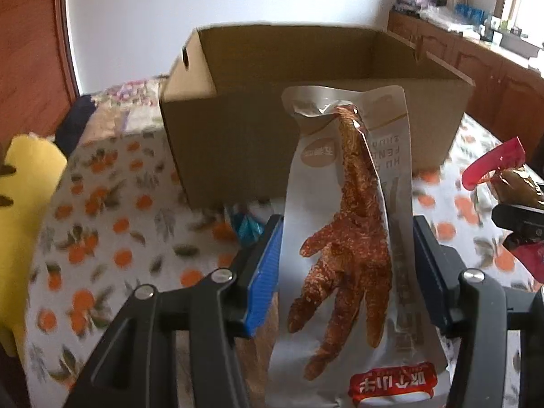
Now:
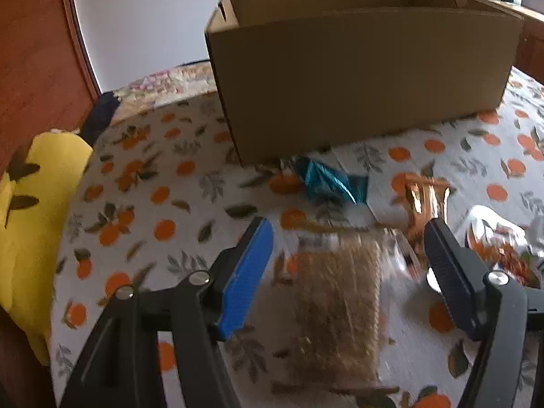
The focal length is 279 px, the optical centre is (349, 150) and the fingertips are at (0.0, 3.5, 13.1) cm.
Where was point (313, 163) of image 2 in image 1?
[247, 216]
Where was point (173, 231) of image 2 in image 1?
[130, 261]
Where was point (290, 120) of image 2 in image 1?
[232, 176]
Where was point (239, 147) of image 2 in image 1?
[188, 193]
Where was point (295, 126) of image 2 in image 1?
[237, 181]
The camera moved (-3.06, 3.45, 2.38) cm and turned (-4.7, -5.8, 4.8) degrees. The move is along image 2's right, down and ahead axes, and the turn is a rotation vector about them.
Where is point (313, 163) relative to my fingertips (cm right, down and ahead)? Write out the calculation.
Same point in image 1: (247, 216)
Lens distortion: too large to triangulate
Estimated depth ≈ 19.7 cm
Right of the camera = (x − centre x) × depth / focal length = (313 − 349) × 19.7 / 279 = -2.5 cm
Down from the camera = (y − centre y) × depth / focal length = (163 − 150) × 19.7 / 279 = 0.9 cm
Offset = (right, down, depth) − fingertips = (-2.5, 0.9, 19.7) − (0.0, 3.5, 13.1) = (-2.5, -2.6, 6.6) cm
Between the fingers? no
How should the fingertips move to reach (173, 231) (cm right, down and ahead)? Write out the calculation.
Same point in image 1: (130, 261)
Lens distortion: too large to triangulate
Estimated depth ≈ 17.4 cm
Right of the camera ≈ -13.3 cm
Down from the camera ≈ 6.1 cm
Offset = (right, down, depth) − fingertips = (-13.3, 6.1, 17.4) − (0.0, 3.5, 13.1) = (-13.3, 2.6, 4.3) cm
Between the fingers? no
